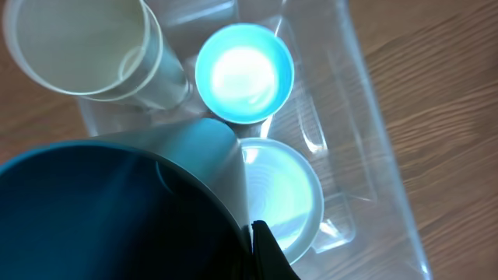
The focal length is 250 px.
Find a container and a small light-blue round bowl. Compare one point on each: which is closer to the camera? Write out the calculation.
Container: pixel (327, 124), depth ≈ 38.1 cm
Small light-blue round bowl: pixel (244, 64), depth ≈ 33.7 cm
Comparison: 33.7 < 38.1
Answer: small light-blue round bowl
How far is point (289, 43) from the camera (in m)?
0.374
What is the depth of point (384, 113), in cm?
38.5
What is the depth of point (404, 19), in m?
0.383
